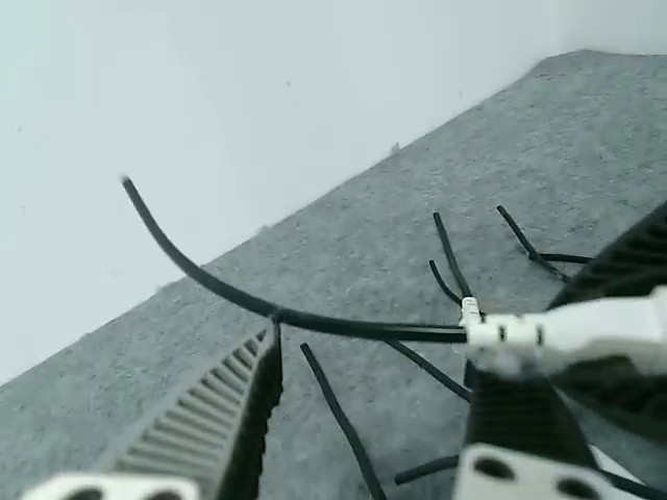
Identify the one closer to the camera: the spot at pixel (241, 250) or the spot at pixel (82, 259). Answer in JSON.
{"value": "spot at pixel (82, 259)"}
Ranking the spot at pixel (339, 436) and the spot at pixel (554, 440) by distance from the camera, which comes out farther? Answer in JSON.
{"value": "spot at pixel (339, 436)"}
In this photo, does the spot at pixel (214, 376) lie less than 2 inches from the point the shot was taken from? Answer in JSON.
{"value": false}
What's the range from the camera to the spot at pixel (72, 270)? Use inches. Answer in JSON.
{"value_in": 16.6}
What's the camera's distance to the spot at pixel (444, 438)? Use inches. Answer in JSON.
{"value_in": 9.9}
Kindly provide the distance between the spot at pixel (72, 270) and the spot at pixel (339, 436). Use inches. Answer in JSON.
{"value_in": 11.5}
